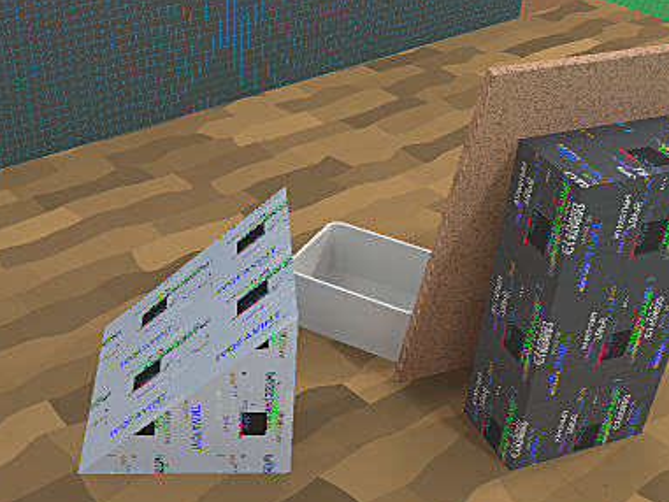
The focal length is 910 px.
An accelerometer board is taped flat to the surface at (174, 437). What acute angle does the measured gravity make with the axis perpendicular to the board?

about 90°

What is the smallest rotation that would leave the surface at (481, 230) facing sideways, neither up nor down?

about 11°

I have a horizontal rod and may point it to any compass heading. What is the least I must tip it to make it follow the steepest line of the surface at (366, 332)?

about 90°

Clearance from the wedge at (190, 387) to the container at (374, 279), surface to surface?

about 7 mm

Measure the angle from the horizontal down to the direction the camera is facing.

about 33°

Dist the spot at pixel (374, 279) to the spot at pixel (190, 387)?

about 194 mm

